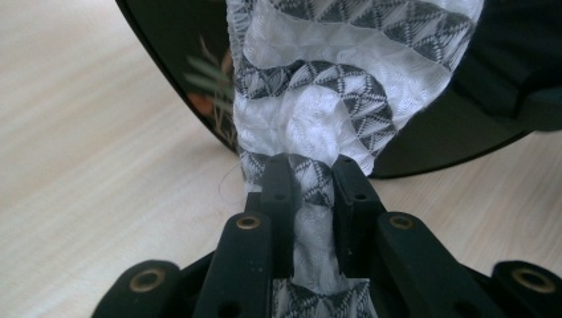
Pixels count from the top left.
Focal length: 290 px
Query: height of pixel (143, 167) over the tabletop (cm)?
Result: 0.0 centimetres.
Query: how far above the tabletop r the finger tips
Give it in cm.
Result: 7.5 centimetres.
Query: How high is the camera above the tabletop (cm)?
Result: 18.1 centimetres.
